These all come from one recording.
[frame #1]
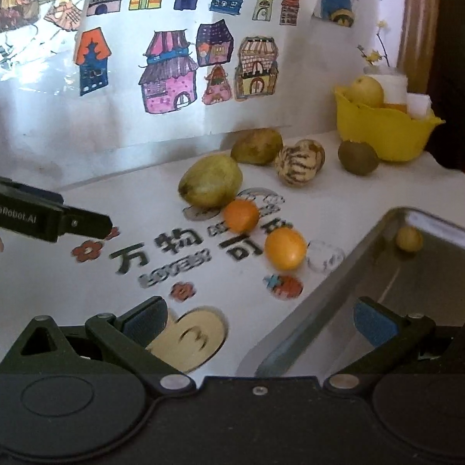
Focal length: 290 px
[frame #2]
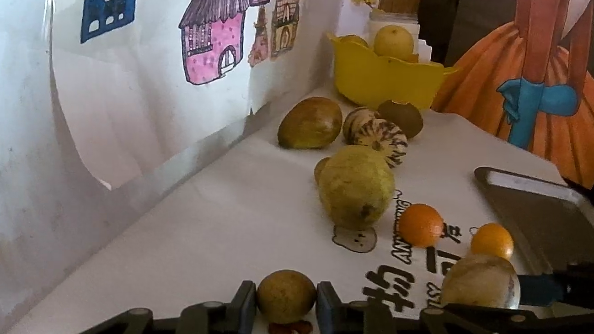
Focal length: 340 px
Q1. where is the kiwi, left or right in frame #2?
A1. right

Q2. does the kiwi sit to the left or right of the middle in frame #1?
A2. right

